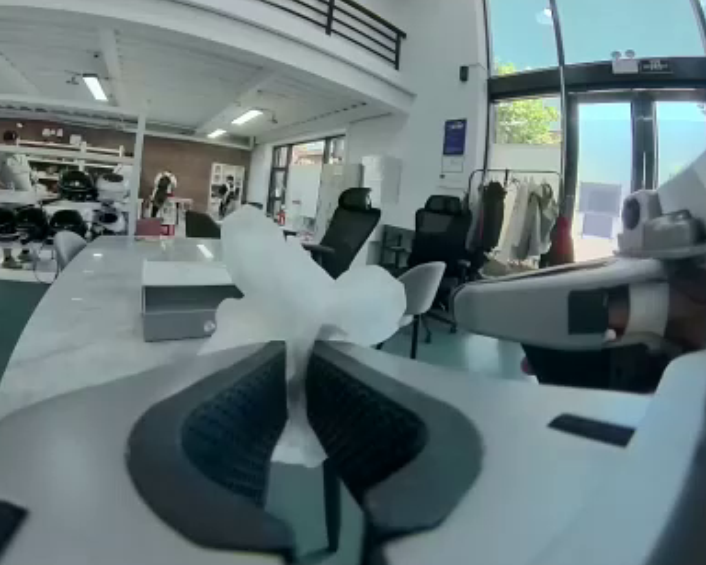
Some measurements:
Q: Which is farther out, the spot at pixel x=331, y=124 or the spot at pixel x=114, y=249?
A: the spot at pixel x=331, y=124
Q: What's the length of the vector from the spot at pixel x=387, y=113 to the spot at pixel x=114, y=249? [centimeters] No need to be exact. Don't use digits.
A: four hundred nine centimetres
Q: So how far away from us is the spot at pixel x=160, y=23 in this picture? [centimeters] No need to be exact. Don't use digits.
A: one hundred twenty-eight centimetres
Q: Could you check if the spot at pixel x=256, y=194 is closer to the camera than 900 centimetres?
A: yes
